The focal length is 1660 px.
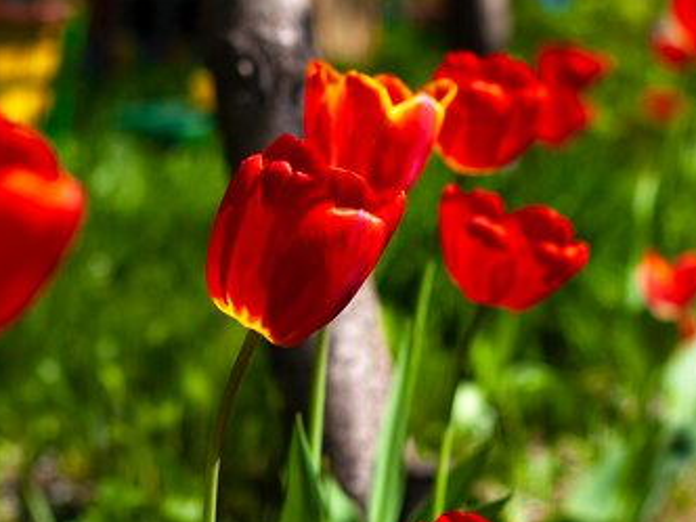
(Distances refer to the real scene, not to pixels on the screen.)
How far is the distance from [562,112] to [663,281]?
105 centimetres

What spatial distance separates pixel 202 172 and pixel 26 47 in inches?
42.7

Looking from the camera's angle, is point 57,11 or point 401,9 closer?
point 57,11

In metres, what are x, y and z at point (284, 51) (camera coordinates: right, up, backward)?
(-0.08, 0.27, -2.14)

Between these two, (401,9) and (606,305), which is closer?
(606,305)

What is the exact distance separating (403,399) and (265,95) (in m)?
0.56

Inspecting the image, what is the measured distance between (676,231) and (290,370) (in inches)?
78.7

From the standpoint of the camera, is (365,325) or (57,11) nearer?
(365,325)

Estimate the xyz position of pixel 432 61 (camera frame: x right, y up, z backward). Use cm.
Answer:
(39, 91, -760)

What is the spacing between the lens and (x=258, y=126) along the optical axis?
7.00 ft

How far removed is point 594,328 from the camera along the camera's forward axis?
3583 mm

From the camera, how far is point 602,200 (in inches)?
166

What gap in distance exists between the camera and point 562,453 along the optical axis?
11.0 feet

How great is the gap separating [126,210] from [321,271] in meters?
3.48

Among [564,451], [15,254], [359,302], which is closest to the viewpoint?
[15,254]

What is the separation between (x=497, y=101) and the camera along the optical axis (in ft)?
5.14

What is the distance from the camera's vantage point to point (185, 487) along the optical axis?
270 centimetres

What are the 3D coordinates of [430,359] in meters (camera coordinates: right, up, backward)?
(0.15, -0.18, -3.10)

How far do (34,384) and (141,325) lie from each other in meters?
0.30

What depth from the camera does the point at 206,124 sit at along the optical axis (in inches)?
258

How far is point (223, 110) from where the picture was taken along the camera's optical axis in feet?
7.16

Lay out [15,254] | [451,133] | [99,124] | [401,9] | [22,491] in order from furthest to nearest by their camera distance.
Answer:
1. [401,9]
2. [99,124]
3. [22,491]
4. [451,133]
5. [15,254]

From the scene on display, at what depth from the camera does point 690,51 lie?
4.47 m
